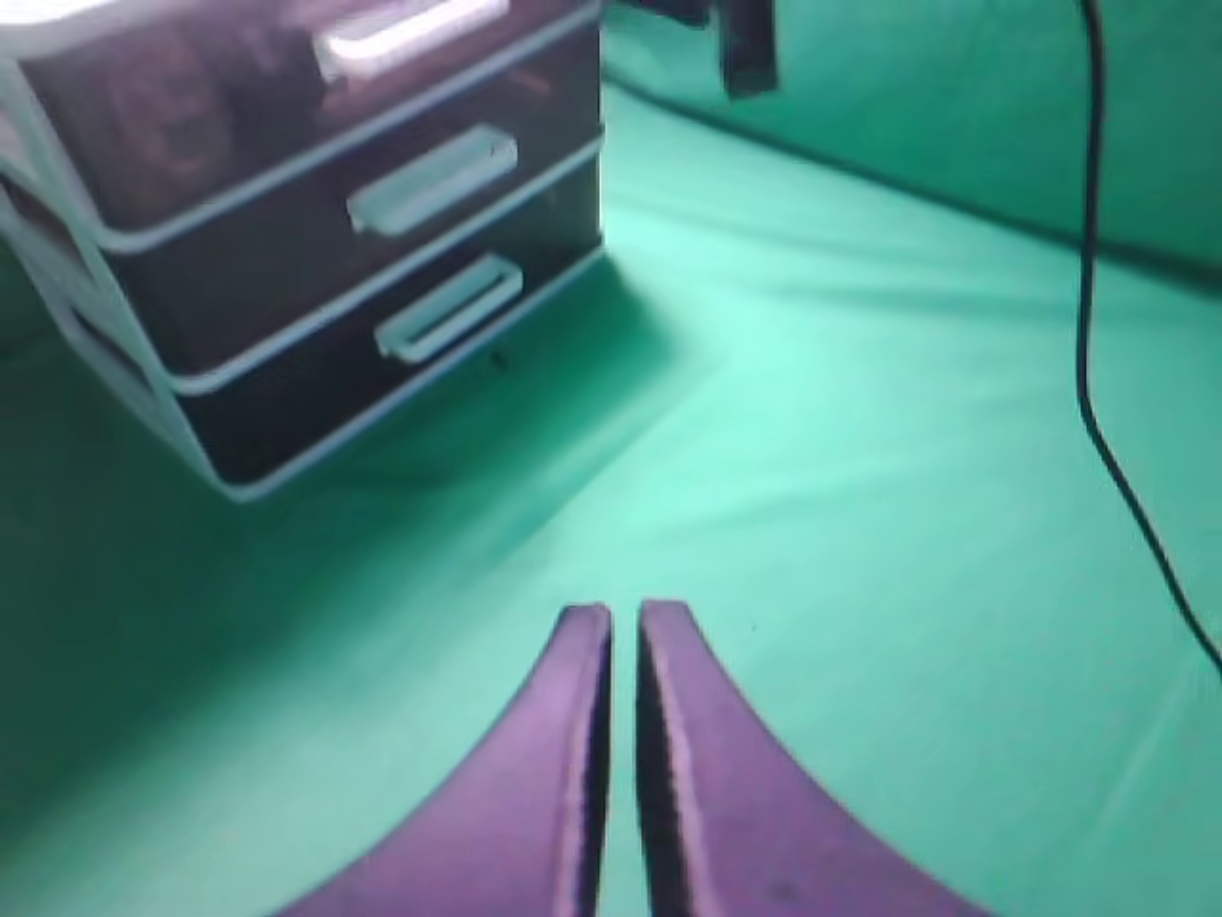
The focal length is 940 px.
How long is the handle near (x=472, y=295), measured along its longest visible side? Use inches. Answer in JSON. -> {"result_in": 4.3}
